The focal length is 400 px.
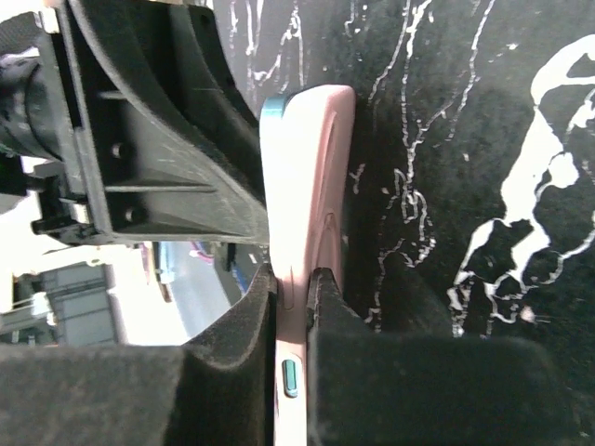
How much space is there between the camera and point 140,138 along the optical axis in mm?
177

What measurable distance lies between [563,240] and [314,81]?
0.137 m

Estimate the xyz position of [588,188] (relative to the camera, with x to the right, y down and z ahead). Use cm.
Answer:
(7.1, -0.8, 9.4)

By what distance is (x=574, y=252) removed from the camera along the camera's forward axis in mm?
99

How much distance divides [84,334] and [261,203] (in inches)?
105.14

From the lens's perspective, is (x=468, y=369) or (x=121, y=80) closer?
(x=468, y=369)

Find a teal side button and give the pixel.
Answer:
(289, 375)

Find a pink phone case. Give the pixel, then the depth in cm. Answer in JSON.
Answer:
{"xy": [313, 177], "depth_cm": 12.7}

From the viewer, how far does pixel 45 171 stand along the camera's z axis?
0.365 metres

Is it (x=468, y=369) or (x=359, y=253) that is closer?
(x=468, y=369)

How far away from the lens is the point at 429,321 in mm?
155

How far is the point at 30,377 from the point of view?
33 millimetres

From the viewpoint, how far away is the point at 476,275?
0.129 metres

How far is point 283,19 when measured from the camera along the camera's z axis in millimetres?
218

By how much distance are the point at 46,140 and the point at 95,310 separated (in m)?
2.630

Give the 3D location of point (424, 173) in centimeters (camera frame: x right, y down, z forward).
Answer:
(4.6, -1.8, 14.3)

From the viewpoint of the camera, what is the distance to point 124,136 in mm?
179

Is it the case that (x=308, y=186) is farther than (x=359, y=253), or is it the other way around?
(x=359, y=253)

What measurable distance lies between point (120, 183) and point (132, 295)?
2.559 m
